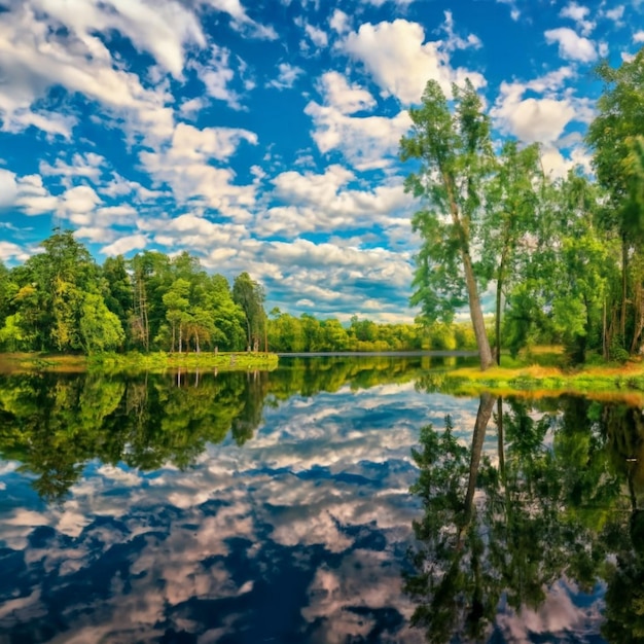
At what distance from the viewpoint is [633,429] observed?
12453 millimetres

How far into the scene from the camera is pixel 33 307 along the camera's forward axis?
5766 cm

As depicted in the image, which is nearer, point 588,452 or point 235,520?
point 235,520

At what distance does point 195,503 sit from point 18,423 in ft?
36.5

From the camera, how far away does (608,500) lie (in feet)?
23.6

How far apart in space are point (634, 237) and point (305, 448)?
2406 cm

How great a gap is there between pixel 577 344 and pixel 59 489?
30.8 m

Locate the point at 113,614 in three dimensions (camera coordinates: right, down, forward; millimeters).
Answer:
(-1954, 2745, 4332)

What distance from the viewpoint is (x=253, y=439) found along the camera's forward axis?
12.5m

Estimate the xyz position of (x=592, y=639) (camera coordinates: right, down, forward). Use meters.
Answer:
(2.31, 2.72, 3.95)

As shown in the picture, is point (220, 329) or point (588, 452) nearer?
point (588, 452)

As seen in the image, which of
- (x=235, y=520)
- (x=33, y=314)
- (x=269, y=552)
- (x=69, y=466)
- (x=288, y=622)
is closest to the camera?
(x=288, y=622)

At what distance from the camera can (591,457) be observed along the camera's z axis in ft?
31.9

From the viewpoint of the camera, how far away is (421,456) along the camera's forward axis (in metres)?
10.3

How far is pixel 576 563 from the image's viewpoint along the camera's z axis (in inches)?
208

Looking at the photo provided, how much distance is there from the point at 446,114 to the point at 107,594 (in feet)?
96.8

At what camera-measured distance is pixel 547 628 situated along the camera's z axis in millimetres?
4109

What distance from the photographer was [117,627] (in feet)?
13.6

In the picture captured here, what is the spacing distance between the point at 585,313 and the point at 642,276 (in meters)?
3.97

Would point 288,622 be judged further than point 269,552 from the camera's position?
No

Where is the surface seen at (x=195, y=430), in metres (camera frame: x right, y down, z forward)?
(-3.79, 3.26, 13.88)

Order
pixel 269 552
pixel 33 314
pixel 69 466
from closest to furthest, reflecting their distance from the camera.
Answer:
1. pixel 269 552
2. pixel 69 466
3. pixel 33 314

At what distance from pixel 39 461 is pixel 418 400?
1492cm
